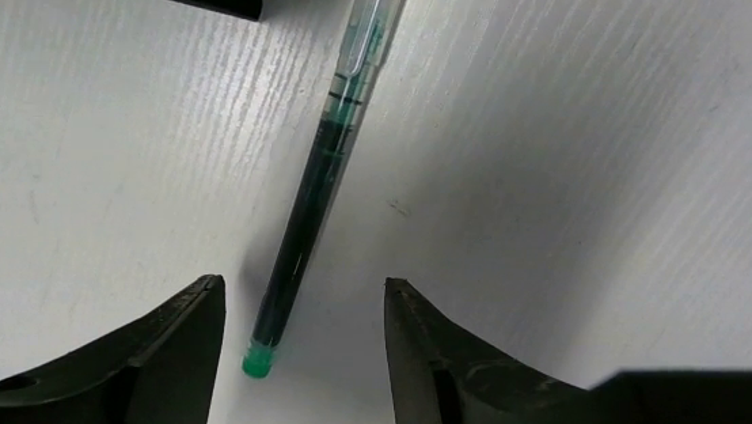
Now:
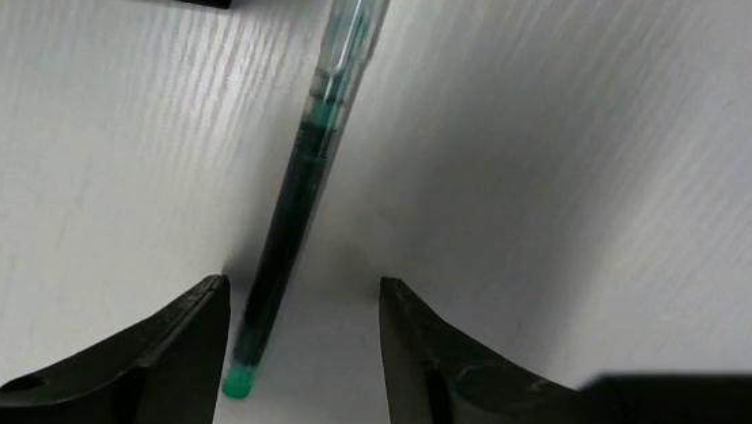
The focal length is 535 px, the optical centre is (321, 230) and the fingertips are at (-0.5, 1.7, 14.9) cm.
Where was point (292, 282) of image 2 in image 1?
[310, 268]
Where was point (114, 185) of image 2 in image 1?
[151, 176]
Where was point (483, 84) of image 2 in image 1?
[487, 88]
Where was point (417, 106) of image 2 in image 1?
[427, 107]
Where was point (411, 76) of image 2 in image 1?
[421, 80]
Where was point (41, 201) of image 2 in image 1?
[86, 191]
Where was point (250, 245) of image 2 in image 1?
[273, 231]
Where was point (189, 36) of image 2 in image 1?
[223, 42]
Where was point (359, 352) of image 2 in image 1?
[373, 337]
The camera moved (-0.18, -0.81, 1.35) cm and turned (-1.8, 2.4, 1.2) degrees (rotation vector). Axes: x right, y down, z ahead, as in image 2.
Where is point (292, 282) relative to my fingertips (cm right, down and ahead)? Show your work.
In image 1: (310, 268)
Lens distortion: small
With the camera's turn undone = (310, 268) rotated by (1.8, -2.4, -1.2) degrees = (288, 252)
Parallax in y = 252 - 282 = -30 px
Pixels from centre = 252 - 230 = 22 px
Depth = (focal length * move down - pixels from centre * move ahead) / parallax = (535 * (-0.81) - 22 * 1.35) / (-30) = (-433.35 - 29.7) / (-30) = -463.05 / (-30) = 15.4 cm
Right of the camera = (x - centre x) * depth / focal length = (292 - 321) * 15.4 / 535 = -0.8 cm
Down from the camera = (y - centre y) * depth / focal length = (282 - 230) * 15.4 / 535 = 1.5 cm
Offset = (right, down, depth) - fingertips = (-0.8, 1.5, 15.4) - (-0.5, 1.7, 14.9) = (-0.3, -0.2, 0.5) cm
Between the fingers? yes
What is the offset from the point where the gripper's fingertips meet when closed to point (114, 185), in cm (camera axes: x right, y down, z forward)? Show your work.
In image 1: (151, 176)
Lens distortion: small
With the camera's turn undone = (151, 176) rotated by (1.8, -2.4, -1.2) degrees = (124, 162)
Parallax in y = 162 - 185 = -23 px
Pixels from centre = 162 - 230 = -68 px
Depth = (focal length * move down - pixels from centre * move ahead) / parallax = (535 * (-0.81) - (-68) * 1.35) / (-23) = (-433.35 - (-91.8)) / (-23) = -341.55 / (-23) = 14.8 cm
Right of the camera = (x - centre x) * depth / focal length = (114 - 321) * 14.8 / 535 = -5.7 cm
Down from the camera = (y - centre y) * depth / focal length = (185 - 230) * 14.8 / 535 = -1.2 cm
Offset = (right, down, depth) - fingertips = (-5.7, -1.2, 14.8) - (-0.5, 1.7, 14.9) = (-5.2, -2.9, -0.1) cm
Between the fingers? no
